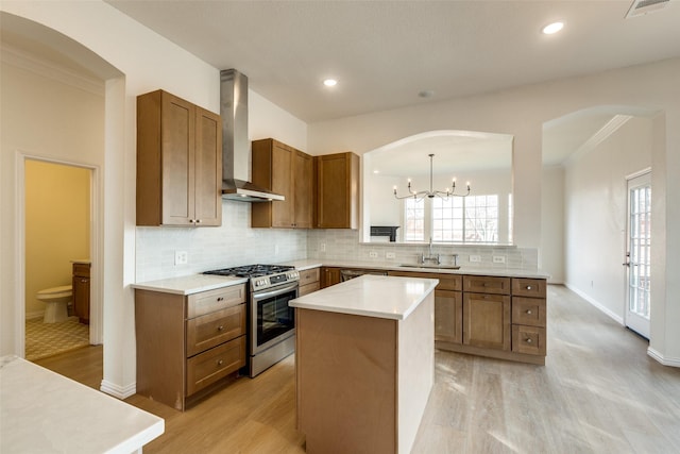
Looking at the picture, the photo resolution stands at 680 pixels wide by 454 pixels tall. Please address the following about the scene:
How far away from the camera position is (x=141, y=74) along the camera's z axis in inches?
103

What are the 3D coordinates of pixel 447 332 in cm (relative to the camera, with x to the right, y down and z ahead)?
(118, 115, 348)

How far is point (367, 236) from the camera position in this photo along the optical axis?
459cm

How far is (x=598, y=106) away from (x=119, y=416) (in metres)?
4.47

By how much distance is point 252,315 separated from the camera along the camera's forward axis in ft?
9.32

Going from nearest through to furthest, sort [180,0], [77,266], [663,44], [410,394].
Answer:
[410,394] → [180,0] → [663,44] → [77,266]

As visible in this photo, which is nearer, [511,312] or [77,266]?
[511,312]

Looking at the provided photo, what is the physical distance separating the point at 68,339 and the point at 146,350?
215 centimetres

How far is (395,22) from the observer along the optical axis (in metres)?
2.55

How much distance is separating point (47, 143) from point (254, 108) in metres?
2.12

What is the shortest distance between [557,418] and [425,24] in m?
3.12

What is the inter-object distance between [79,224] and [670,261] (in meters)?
7.69

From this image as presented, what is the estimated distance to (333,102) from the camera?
13.5ft

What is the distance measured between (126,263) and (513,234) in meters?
3.82

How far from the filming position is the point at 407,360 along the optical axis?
183 cm

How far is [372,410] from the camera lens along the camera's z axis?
66.2 inches

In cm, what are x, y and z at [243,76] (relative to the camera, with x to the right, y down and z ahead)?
(-103, -162, 342)

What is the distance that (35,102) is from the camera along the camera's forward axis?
3.18 m

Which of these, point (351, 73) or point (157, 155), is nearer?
point (157, 155)

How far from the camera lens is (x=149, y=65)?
2.66 m

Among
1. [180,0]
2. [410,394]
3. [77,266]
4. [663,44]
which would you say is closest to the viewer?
[410,394]

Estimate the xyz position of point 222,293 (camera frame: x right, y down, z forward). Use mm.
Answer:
(-960, 547, 2605)

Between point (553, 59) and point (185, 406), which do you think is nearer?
point (185, 406)
